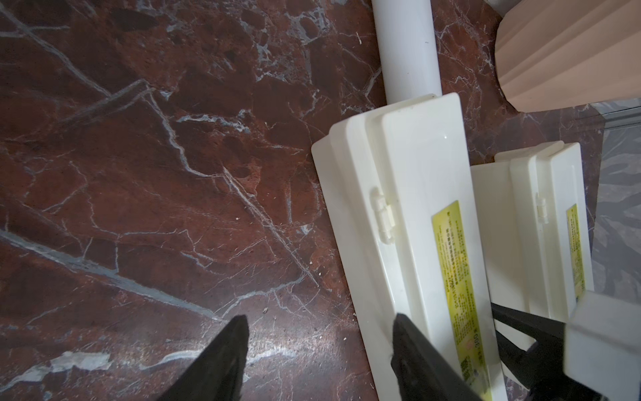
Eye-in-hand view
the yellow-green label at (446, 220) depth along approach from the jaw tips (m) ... 0.074
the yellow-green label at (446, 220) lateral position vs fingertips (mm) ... right 91
